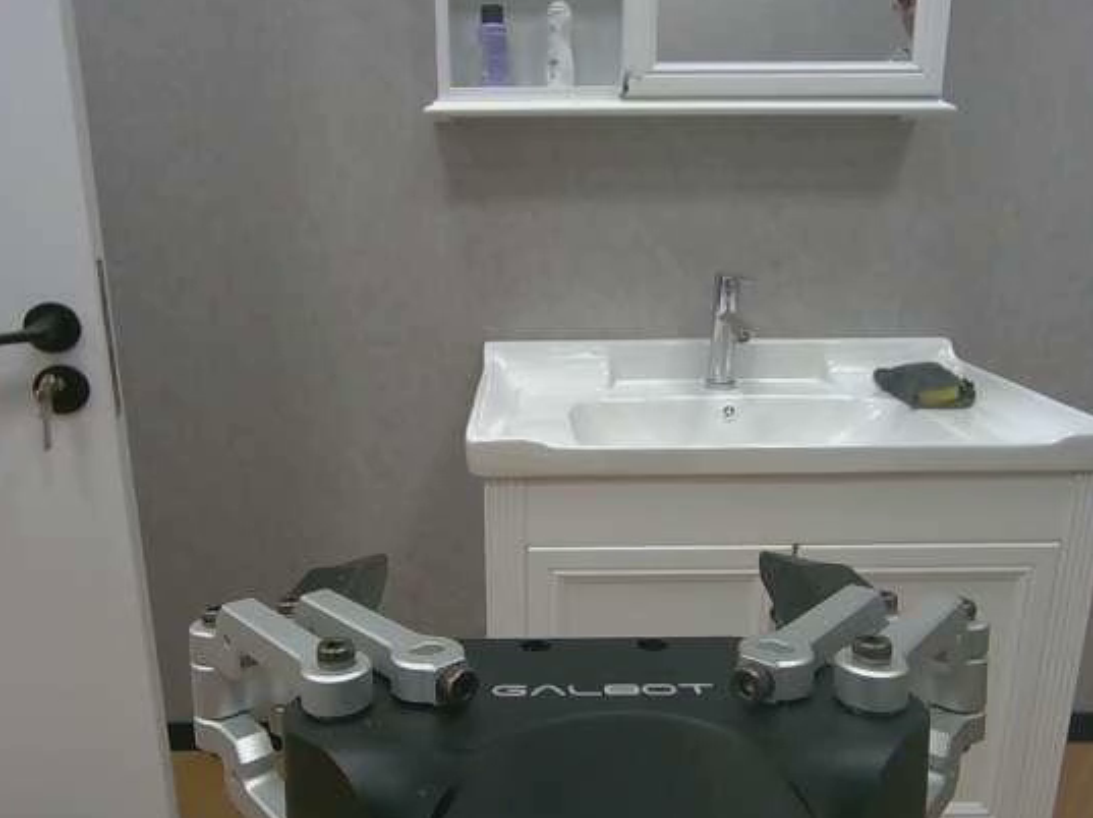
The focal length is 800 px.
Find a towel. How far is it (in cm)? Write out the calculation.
Pixel: (927, 387)
Opposite edges: (876, 385), (973, 385)
Span in pixels = 973 − 876 = 97 px
Actual span ≈ 14.4 cm
Distance = focal length × actual span ÷ span in pixels = 800 × 14.4 ÷ 97 = 118.8 cm
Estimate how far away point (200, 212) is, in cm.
134.5
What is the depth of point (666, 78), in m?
1.184
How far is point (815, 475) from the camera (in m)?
0.961
